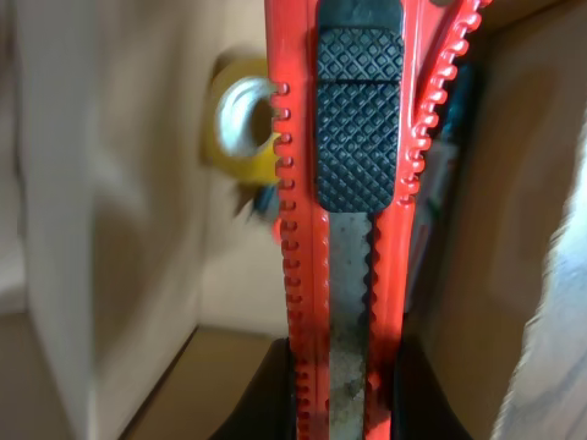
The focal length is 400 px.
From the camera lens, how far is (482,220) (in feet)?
0.548

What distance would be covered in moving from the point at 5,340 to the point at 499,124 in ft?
0.929

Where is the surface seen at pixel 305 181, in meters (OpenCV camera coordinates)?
(0.002, -0.007, 0.070)

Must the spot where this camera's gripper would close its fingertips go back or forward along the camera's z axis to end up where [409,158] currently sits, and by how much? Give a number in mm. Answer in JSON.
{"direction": "back", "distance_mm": 30}

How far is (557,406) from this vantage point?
236mm

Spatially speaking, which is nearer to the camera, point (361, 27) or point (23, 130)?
point (361, 27)

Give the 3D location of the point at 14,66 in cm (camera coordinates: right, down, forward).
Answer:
(-13.8, -7.6, 21.1)

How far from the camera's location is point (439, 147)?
0.191 metres

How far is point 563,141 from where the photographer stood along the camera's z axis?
0.114 m

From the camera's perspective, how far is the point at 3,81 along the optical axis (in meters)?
0.213

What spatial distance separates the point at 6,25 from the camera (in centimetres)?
20.6

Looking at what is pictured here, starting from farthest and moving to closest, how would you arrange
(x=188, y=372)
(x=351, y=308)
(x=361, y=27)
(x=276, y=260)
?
1. (x=276, y=260)
2. (x=188, y=372)
3. (x=351, y=308)
4. (x=361, y=27)

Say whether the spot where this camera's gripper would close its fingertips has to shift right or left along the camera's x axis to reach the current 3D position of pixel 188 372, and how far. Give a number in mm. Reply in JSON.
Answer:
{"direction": "left", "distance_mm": 60}

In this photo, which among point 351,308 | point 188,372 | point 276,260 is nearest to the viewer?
point 351,308

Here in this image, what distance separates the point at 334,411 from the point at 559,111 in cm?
11.3

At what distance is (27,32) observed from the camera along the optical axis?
0.205 meters

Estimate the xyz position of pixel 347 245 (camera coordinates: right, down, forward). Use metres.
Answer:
(0.010, 0.005, 0.074)

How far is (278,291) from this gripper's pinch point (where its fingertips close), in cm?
13.7

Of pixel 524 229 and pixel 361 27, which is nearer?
pixel 361 27

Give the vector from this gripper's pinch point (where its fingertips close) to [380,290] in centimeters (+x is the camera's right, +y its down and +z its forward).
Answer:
(0.8, -2.0, -2.0)

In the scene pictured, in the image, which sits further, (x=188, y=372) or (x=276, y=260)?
(x=276, y=260)

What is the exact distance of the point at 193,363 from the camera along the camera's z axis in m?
0.210

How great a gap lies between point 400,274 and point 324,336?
20 mm

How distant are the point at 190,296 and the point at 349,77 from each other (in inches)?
7.35

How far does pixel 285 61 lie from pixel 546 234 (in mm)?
101

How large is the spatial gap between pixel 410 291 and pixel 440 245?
31mm

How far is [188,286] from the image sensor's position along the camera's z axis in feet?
0.725
